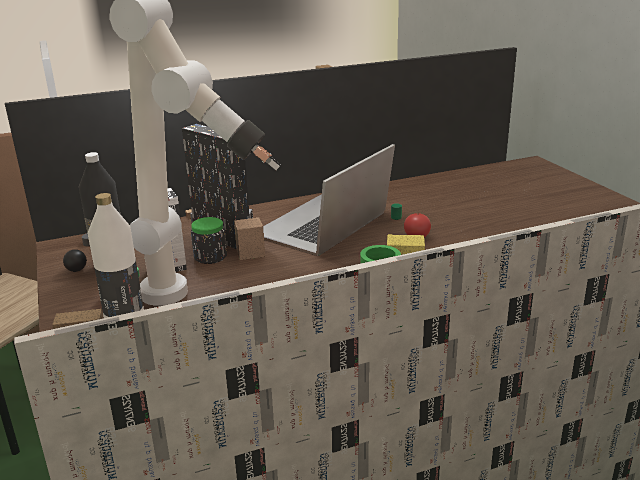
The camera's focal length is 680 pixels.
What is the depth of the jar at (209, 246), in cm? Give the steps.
Real span ~ 12.2 cm
Opposite edges: (206, 217), (211, 263)
Apparent span = sqrt((211 - 206)**2 + (263 - 217)**2) = 46 px
Distance from the camera = focal length * real span / apparent span = 680 * 12.2 / 46 = 180.3 cm
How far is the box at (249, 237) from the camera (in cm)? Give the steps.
Real span ~ 10.4 cm
Opposite edges: (248, 219), (251, 258)
Apparent span = sqrt((251 - 248)**2 + (258 - 219)**2) = 39 px
Distance from the camera = focal length * real span / apparent span = 680 * 10.4 / 39 = 181.3 cm
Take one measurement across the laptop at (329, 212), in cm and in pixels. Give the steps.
Real span ~ 39.0 cm
Opposite edges: (282, 244), (390, 172)
Apparent span = sqrt((390 - 282)**2 + (244 - 172)**2) = 130 px
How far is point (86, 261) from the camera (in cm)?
177.1
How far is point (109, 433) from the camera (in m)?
1.29
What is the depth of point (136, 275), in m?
1.49
